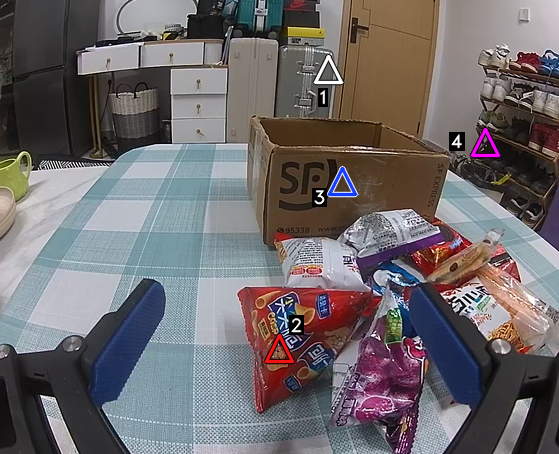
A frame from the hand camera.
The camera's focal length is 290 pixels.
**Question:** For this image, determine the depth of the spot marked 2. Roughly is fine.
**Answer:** Approx. 7 inches.

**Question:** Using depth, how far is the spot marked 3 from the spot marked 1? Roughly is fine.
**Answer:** Approx. 77 inches.

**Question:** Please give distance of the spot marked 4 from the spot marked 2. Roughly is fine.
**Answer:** Approx. 100 inches.

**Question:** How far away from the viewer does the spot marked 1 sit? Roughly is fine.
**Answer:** Approx. 76 inches.

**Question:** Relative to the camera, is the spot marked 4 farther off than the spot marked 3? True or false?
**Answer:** True.

